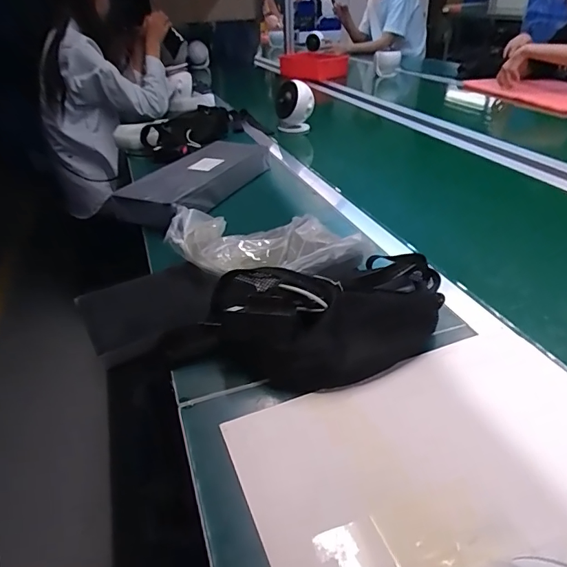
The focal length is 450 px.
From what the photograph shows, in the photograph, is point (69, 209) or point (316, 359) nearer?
point (316, 359)

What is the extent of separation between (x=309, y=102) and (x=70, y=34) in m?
0.764

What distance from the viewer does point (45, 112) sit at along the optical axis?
1.462m

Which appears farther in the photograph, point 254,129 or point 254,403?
point 254,129

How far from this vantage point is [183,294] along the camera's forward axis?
55.6 centimetres

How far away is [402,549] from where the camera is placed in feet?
1.073

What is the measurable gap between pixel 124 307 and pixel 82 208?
1.181 meters

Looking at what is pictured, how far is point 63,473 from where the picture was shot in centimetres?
68.1

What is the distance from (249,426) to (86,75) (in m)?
1.356

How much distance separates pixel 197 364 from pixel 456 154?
0.935 meters

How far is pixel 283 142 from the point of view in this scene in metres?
1.349

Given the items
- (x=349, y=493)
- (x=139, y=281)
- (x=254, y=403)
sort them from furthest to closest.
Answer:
(x=139, y=281) > (x=254, y=403) > (x=349, y=493)

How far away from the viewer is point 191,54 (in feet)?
7.755

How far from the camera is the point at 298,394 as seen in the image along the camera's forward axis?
0.464 meters

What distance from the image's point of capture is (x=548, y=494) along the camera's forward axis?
0.358 meters

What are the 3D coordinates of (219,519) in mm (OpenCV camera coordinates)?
(-51, 186, 356)

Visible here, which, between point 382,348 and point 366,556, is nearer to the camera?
point 366,556

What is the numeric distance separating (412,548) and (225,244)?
0.437 metres

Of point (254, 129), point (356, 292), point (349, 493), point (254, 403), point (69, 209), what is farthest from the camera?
point (69, 209)

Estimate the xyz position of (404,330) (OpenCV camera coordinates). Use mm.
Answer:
(135, 53, 505)

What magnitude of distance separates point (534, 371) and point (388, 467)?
199 mm

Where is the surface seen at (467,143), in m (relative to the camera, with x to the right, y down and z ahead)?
(0.478, -0.364, 1.172)

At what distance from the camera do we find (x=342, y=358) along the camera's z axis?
480 mm
